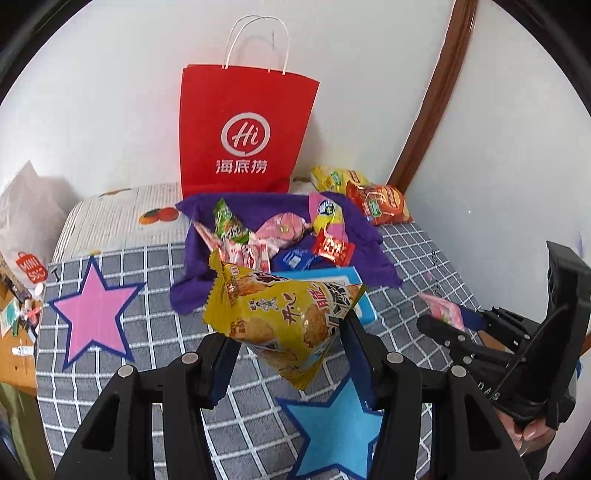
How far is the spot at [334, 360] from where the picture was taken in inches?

11.1 inches

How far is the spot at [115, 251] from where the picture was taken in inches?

11.6 inches

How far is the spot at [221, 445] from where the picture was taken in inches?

6.9 inches

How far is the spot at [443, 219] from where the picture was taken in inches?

24.6 inches

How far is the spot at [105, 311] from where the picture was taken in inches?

9.3 inches

